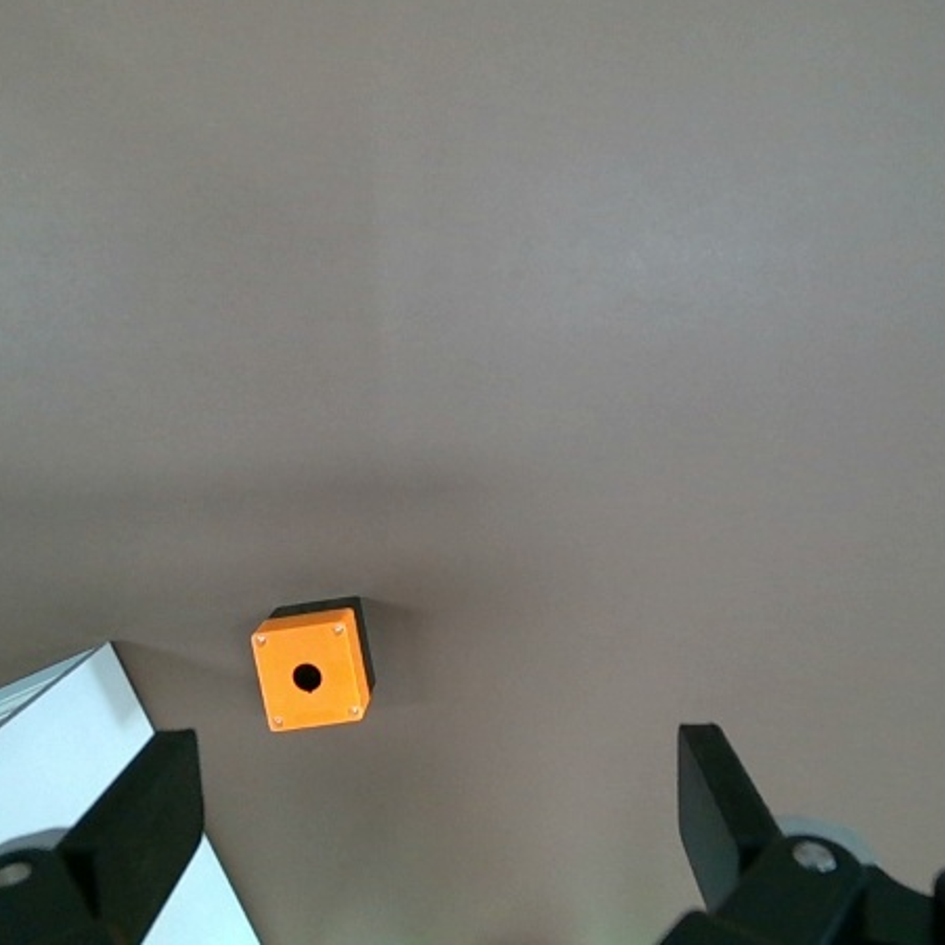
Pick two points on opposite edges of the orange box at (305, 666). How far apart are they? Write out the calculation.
True size ~ 8.2 cm
Edges: (259, 674), (369, 656)
Size in pixels = sqrt((369 - 259)**2 + (674 - 656)**2) = 111 px
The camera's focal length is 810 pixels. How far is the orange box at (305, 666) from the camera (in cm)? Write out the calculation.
Distance = focal length * true size / size in pixels = 810 * 8.2 / 111 = 59.8 cm
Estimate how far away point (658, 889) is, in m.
0.688
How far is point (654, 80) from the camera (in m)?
0.602
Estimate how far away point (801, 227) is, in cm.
61.3
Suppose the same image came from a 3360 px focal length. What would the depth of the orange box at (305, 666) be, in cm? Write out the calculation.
Distance = focal length * true size / size in pixels = 3360 * 8.2 / 111 = 248.2 cm
